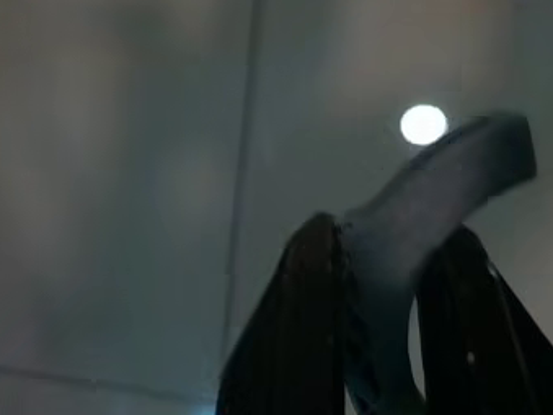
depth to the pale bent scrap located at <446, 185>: 8.9 centimeters
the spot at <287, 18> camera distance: 57.3 centimeters
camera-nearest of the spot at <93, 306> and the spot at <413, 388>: the spot at <413, 388>
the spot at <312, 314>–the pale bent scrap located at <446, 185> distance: 2.6 centimeters
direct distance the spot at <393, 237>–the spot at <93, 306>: 80.0 centimeters
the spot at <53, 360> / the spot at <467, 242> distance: 87.0 centimeters
